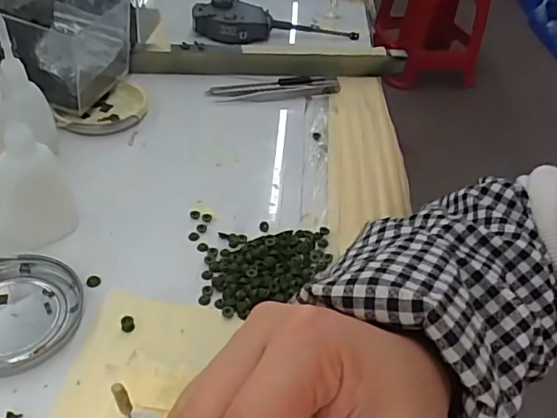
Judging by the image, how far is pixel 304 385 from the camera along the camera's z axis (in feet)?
0.524

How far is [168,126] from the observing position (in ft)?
1.498

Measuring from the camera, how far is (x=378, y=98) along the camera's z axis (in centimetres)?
54.3

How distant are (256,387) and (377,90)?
446 millimetres

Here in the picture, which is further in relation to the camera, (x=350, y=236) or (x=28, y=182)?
(x=350, y=236)

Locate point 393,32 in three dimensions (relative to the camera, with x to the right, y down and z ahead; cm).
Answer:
(51.0, -78.0, 239.3)

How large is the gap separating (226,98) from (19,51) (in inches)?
7.00

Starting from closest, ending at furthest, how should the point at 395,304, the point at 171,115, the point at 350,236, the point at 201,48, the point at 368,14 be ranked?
the point at 395,304 < the point at 350,236 < the point at 171,115 < the point at 201,48 < the point at 368,14

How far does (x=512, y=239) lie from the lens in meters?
0.310

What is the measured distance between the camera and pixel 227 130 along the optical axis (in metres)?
0.464

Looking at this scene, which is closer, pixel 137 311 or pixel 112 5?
pixel 137 311

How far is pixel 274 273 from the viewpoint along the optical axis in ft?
1.112

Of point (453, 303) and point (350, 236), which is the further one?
point (350, 236)

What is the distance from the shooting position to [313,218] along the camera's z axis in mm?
390

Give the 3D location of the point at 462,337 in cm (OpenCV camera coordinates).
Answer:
(6.9, 4.8, 20.2)

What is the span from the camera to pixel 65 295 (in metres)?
0.318

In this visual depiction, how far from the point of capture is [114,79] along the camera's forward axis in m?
0.491

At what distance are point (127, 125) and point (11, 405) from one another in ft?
0.825

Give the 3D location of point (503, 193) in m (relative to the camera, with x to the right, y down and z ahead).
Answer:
(0.142, -0.010, 0.342)

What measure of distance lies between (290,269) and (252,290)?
0.030 meters

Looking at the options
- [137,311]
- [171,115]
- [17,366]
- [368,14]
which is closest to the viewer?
[17,366]

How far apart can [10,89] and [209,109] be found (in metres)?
0.173

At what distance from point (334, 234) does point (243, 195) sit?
0.260 ft
